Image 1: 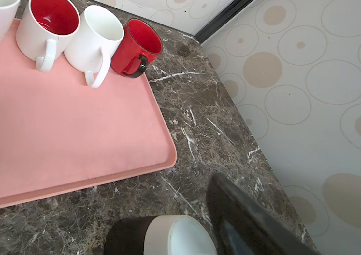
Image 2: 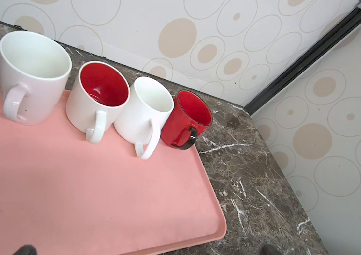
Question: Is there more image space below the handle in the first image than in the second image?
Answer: Yes

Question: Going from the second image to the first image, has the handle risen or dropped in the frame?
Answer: Risen

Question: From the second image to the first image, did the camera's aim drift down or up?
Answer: Down

